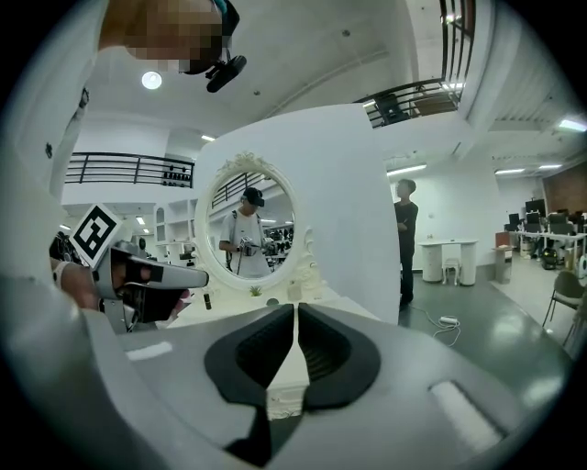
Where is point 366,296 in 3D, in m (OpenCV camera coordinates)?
(0.452, 0.374, 0.762)

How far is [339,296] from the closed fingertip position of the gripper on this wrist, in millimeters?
557

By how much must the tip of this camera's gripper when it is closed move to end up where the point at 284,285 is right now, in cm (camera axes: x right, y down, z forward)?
(-3.4, 18.7, 53.2)

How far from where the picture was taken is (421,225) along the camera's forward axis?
2210 mm

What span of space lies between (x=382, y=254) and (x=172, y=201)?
2.650 m

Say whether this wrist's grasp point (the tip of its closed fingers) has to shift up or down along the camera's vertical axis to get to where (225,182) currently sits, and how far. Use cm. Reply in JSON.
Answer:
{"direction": "up", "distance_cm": 33.2}

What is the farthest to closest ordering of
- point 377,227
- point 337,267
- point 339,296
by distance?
point 337,267, point 377,227, point 339,296

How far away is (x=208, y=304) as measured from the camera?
0.533m

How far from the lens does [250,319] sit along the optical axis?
0.256 feet

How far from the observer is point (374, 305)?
737mm

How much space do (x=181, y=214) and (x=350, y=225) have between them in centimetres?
231.2

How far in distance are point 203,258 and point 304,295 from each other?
1.697 ft

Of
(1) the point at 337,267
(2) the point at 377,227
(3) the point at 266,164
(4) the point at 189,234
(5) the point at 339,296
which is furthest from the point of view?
(4) the point at 189,234

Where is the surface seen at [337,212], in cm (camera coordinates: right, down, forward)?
(28.1, -14.5, 84.4)

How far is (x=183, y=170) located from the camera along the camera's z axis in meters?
3.208

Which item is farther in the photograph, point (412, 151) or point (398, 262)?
point (412, 151)

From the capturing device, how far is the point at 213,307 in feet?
1.799

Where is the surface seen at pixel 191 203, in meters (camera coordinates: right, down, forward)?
(-1.522, -0.482, 1.774)

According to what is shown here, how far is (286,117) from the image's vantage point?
42.26 inches

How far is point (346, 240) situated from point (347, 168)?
46.4cm

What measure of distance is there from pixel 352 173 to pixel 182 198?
2.264 metres

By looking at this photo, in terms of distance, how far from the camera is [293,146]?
1.024m

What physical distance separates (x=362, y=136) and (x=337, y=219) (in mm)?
589

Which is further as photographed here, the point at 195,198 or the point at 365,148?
the point at 195,198

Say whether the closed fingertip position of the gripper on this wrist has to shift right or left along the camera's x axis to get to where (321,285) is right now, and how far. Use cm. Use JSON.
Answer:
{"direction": "right", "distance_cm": 15.2}

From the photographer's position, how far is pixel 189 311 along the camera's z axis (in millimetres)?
499

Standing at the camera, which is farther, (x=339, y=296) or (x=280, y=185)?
(x=280, y=185)
